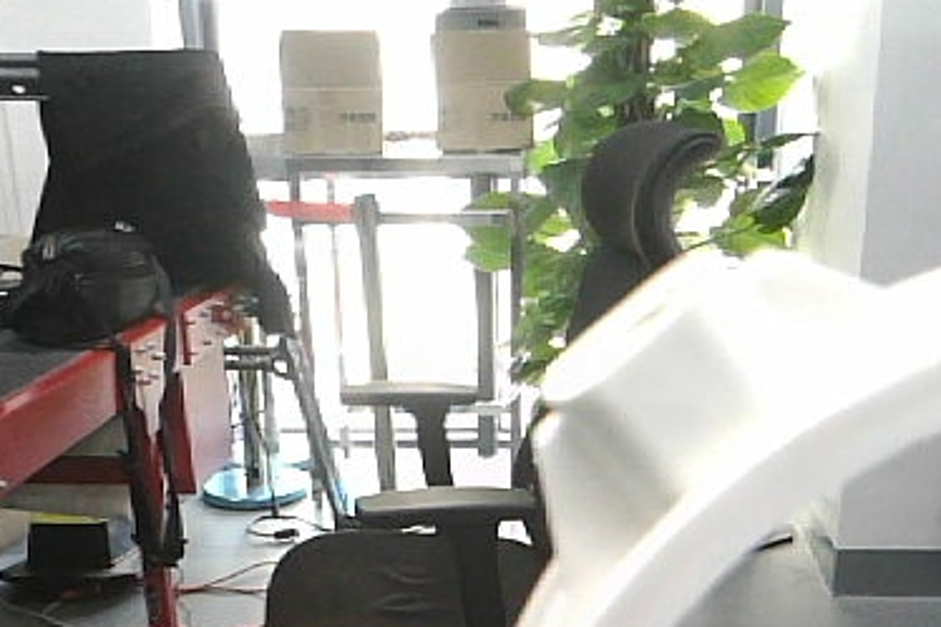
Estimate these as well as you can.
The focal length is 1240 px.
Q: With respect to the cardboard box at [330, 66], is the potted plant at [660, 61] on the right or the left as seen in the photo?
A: Right
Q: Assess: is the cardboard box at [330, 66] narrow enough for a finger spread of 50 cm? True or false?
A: True
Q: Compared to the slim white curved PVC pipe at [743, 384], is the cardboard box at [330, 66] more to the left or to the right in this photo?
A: Left
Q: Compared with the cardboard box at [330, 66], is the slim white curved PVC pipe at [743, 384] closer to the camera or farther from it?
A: Closer
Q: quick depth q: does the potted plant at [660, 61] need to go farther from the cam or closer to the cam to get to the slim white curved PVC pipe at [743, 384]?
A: Closer
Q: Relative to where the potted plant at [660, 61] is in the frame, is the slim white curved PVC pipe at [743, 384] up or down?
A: Down
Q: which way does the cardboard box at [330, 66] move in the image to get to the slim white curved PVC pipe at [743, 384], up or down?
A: Down
